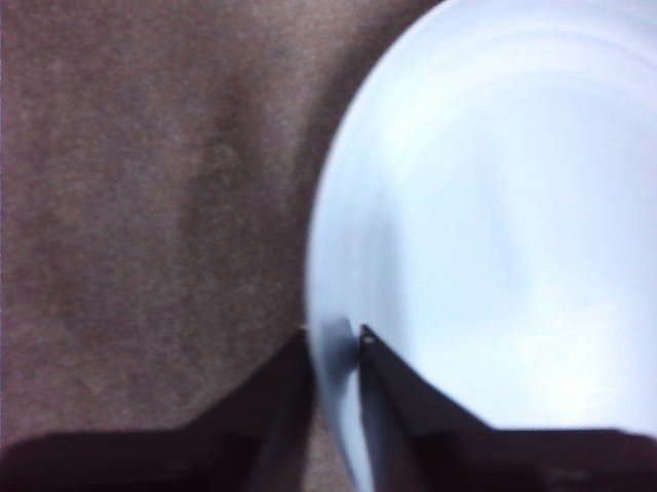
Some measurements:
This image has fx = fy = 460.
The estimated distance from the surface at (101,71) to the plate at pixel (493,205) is 127 millimeters.
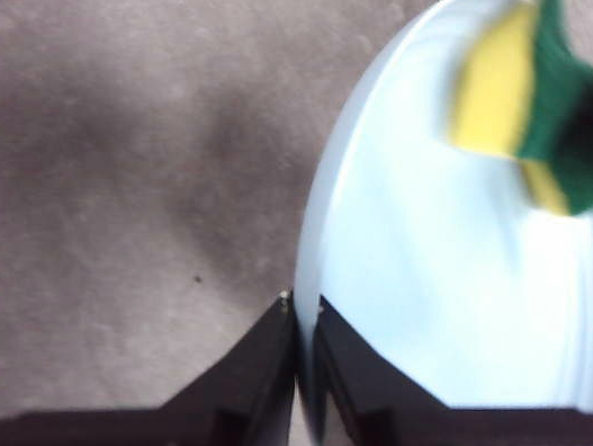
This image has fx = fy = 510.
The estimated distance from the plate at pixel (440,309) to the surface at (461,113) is 70 millimeters.
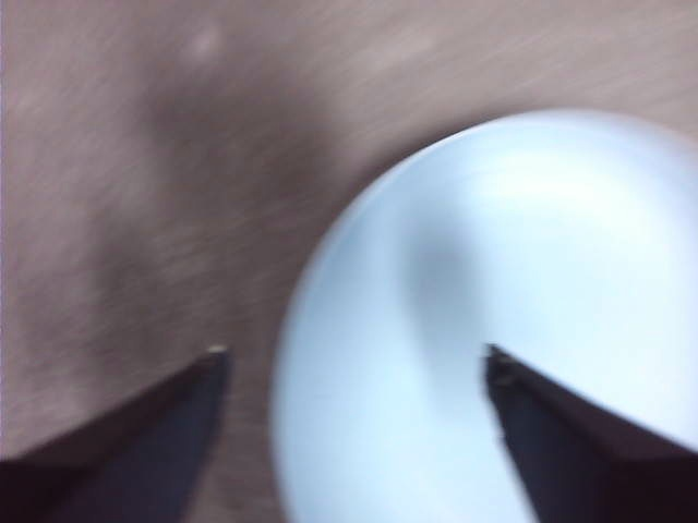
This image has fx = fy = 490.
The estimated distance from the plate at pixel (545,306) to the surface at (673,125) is 118 millimeters.
